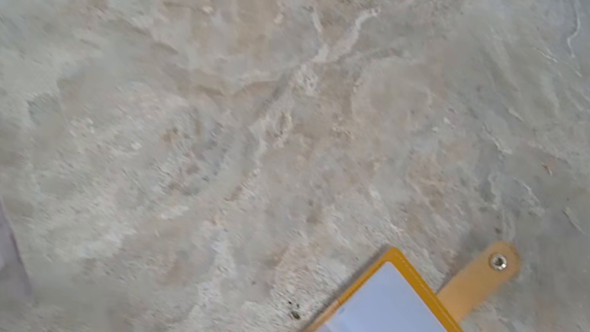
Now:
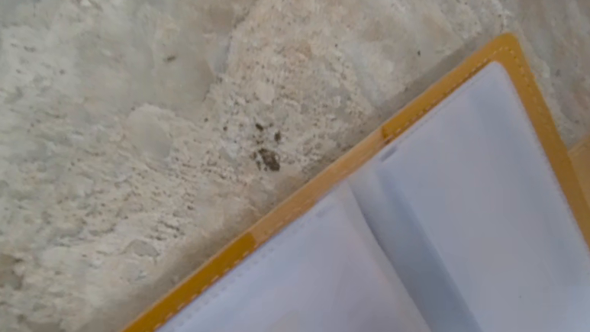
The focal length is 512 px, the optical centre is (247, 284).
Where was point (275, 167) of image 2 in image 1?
[298, 317]
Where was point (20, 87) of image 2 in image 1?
[204, 303]
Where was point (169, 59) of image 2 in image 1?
[253, 283]
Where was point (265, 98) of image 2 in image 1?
[291, 291]
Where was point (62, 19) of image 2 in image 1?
[215, 276]
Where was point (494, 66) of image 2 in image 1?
[388, 263]
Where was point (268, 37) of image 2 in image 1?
[289, 266]
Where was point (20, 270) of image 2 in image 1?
out of view
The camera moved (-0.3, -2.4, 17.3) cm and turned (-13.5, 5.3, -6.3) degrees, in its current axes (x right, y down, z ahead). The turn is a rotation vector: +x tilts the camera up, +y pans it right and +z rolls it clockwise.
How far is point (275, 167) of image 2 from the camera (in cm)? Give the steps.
Match in image 1: (298, 317)
Lens distortion: small, but non-square pixels can throw off triangulation
Estimated depth ≈ 12.0 cm
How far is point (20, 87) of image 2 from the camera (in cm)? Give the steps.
Match in image 1: (204, 303)
Lens distortion: small, but non-square pixels can throw off triangulation
Estimated depth ≈ 9.9 cm
